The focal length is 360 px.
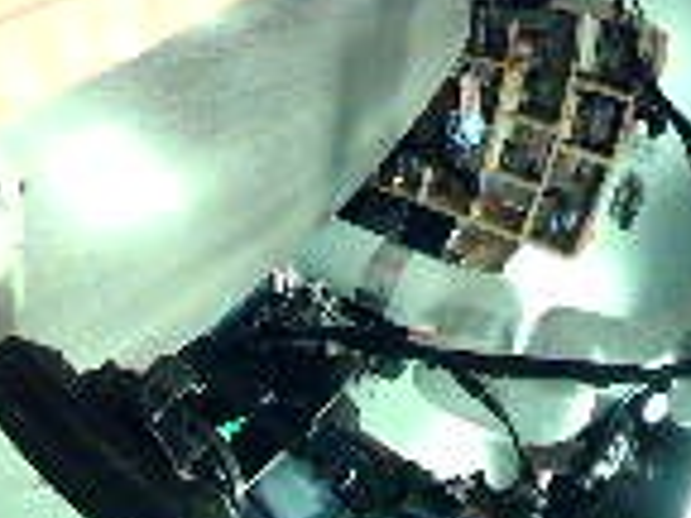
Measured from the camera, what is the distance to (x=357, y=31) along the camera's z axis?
0.936 ft

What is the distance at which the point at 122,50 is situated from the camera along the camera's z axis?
0.10m

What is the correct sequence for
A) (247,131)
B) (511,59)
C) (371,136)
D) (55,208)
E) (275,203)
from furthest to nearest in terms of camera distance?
(511,59) > (371,136) > (275,203) > (247,131) > (55,208)

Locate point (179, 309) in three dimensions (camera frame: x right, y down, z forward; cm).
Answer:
(-11.0, 4.0, 24.2)

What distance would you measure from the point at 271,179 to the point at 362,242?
25.4 centimetres

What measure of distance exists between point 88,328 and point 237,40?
188mm

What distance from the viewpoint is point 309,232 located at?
36.7cm

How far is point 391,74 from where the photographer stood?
38.7 cm

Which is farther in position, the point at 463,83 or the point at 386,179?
the point at 386,179

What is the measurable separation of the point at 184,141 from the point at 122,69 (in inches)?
2.24

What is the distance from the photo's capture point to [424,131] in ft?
5.79

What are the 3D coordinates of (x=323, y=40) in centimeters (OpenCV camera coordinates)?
(-0.6, -16.0, 24.6)

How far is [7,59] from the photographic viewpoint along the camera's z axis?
0.209 ft

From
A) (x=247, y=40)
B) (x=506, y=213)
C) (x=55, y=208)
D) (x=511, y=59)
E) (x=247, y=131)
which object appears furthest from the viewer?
(x=506, y=213)

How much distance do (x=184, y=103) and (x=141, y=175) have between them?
4.4 centimetres

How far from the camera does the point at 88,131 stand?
0.12 metres

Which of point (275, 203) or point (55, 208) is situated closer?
point (55, 208)

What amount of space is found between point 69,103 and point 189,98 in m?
0.07

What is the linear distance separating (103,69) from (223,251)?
16.5 centimetres

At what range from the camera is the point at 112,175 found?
14.2 cm

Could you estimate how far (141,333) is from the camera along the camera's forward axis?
21.9 cm

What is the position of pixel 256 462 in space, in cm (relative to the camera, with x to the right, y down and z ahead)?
(-8.5, 25.8, 44.0)

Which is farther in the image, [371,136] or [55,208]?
[371,136]
